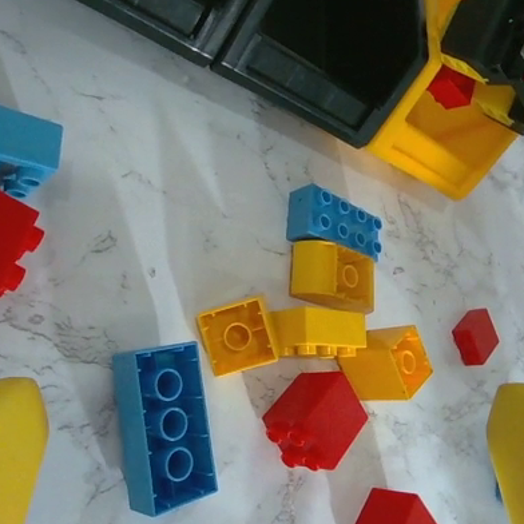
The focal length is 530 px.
If the gripper drifted off the big red block located at 318,417 and ended up over the blue brick located at 170,468, which way did it drift, right or left?
Options: left | right
left
Which side of the blue brick located at 170,468 needs a block so the blue lego located at 10,147 can't slide sideways into it, right or left, from the camera's view?
Options: left | right
left
Turn this picture through a half turn: is the yellow bin located at 460,141 then on the left or right of it?
Options: right | left
left
If this photo were flipped horizontally, left to right, would the big red block located at 318,417 be on the right or left side of the blue lego located at 10,147?
Options: left | right
left
